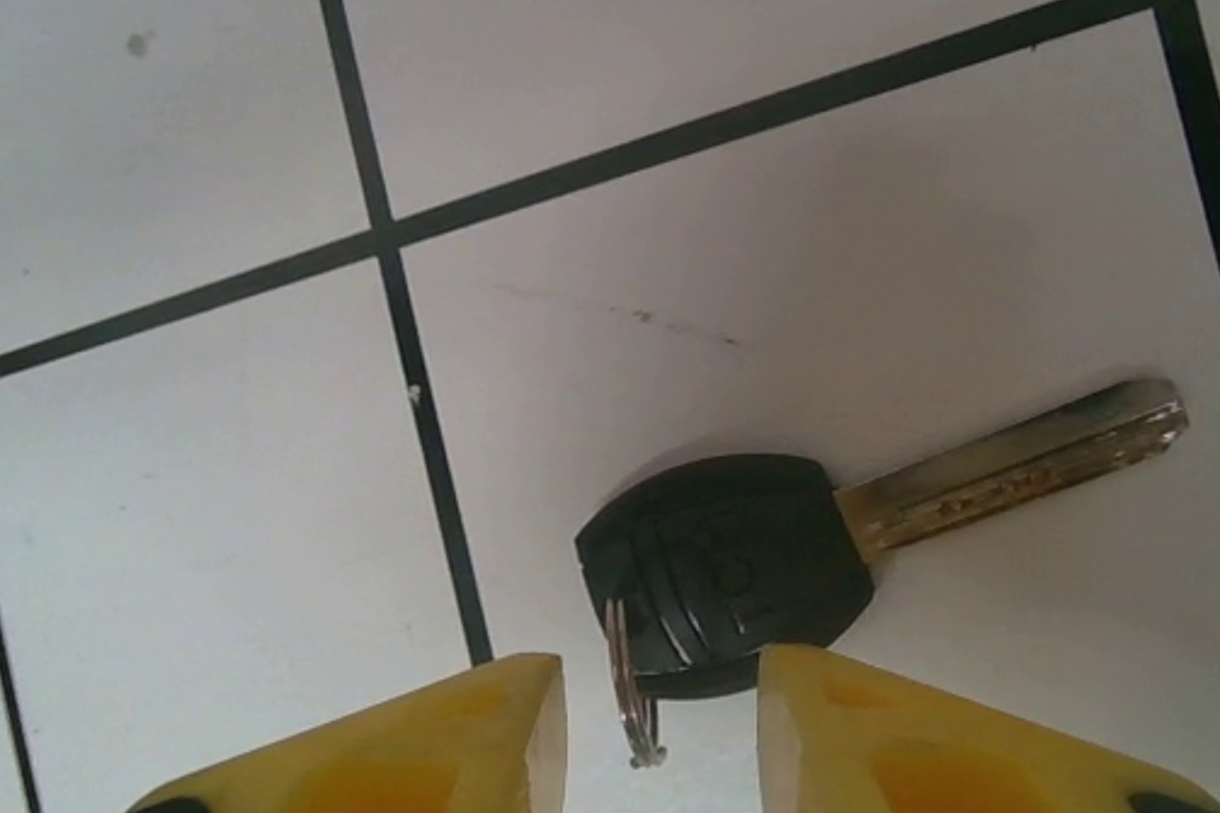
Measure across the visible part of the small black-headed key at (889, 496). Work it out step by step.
Actual span ≈ 6.9 cm
Opposite edges: (605, 624), (1154, 378)
Apparent span = √((1154 - 605)² + (624 - 378)²) = 602 px
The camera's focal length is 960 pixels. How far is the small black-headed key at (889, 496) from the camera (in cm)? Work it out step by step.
Depth = focal length · actual span / apparent span = 960 · 6.9 / 602 = 11.0 cm
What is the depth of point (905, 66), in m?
0.11
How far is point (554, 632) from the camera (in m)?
0.13
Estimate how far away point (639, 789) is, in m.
0.12
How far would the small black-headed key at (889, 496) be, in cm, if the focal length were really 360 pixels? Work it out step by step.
Depth = focal length · actual span / apparent span = 360 · 6.9 / 602 = 4.1 cm
